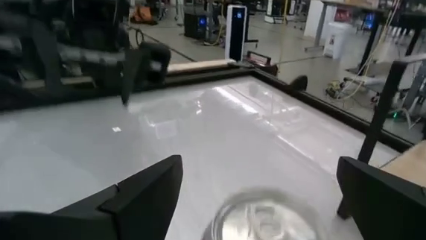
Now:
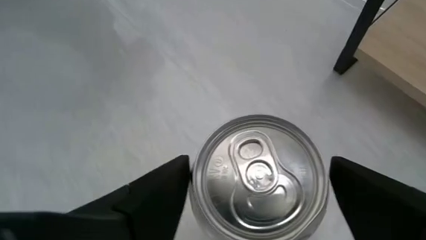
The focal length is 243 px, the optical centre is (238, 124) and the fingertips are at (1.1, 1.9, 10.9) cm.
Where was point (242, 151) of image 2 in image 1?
[257, 215]
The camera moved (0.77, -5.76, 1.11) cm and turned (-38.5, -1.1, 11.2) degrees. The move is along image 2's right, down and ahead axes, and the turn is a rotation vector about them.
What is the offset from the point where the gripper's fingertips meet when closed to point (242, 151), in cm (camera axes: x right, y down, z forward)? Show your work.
Same point in image 1: (257, 215)
Lens distortion: small
Without the rotation = (257, 215) rotated by (38.5, 1.1, -11.2) degrees = (262, 40)
Shift in y = 40 - 151 = -111 px
Pixels from centre = 40 - 124 = -84 px
Depth = (focal length * move down - pixels from centre * move ahead) / shift = (243 * (-5.76) - (-84) * 1.11) / (-111) = (-1399.68 - (-93.24)) / (-111) = -1306.44 / (-111) = 11.8 cm
Right of the camera = (x - centre x) * depth / focal length = (242 - 238) * 11.8 / 243 = 0.2 cm
Down from the camera = (y - centre y) * depth / focal length = (151 - 124) * 11.8 / 243 = 1.3 cm
From the fingertips = (right, down, depth) - fingertips = (0.2, 1.3, 11.8) - (1.1, 1.9, 10.9) = (-0.9, -0.6, 0.9) cm
Between the fingers? maybe
